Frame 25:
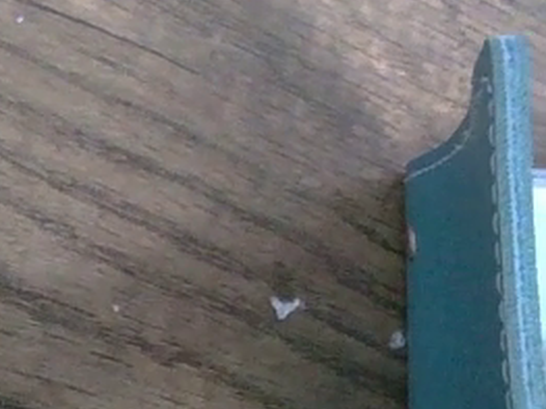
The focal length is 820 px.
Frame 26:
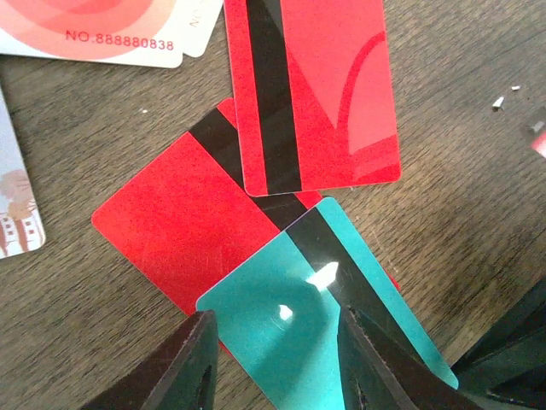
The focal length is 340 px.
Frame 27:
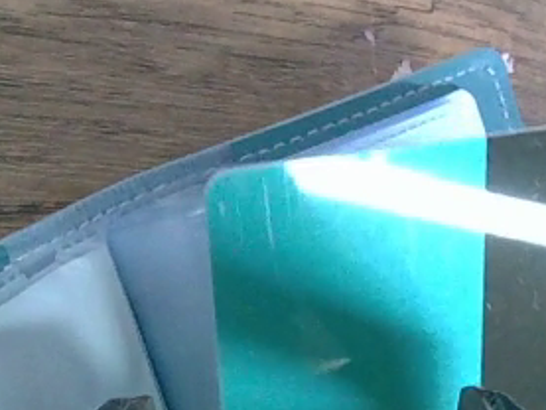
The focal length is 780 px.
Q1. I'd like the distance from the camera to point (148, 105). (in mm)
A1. 123 mm

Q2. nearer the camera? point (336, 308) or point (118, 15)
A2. point (336, 308)

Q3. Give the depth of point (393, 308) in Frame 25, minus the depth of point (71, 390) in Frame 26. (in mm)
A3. 77 mm

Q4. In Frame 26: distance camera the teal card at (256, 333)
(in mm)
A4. 100 mm

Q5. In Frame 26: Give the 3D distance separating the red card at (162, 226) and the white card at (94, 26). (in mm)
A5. 57 mm

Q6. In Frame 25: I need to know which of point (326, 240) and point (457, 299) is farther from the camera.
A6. point (326, 240)

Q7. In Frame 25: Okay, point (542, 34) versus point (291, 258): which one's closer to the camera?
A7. point (291, 258)

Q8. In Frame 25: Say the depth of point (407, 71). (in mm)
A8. 175 mm

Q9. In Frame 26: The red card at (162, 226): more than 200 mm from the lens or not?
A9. no

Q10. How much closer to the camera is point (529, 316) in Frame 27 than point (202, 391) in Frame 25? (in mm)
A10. 39 mm

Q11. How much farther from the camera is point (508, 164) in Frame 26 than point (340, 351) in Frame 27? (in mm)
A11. 35 mm

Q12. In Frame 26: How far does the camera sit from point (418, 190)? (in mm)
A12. 117 mm

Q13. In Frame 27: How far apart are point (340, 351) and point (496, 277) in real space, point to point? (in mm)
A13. 22 mm

